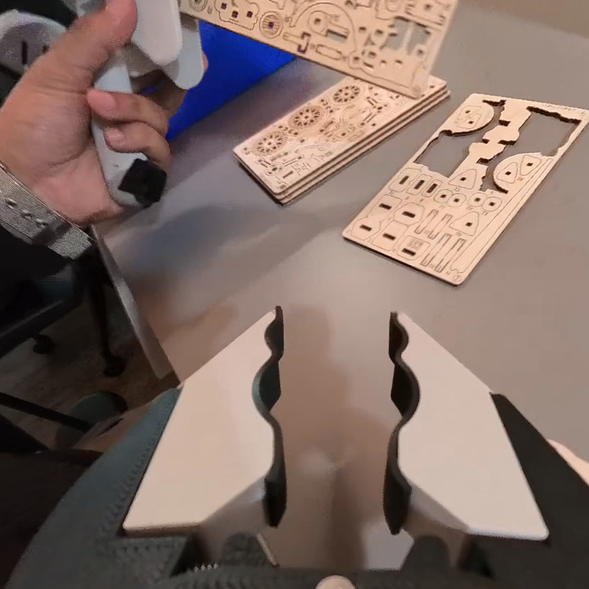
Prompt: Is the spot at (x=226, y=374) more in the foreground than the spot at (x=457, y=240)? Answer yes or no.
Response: yes

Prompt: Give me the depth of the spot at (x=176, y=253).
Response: approximately 311 mm

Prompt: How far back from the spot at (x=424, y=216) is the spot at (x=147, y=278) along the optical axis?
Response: approximately 65 mm

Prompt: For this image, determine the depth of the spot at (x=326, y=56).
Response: approximately 243 mm

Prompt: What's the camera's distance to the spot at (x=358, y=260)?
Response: approximately 241 mm

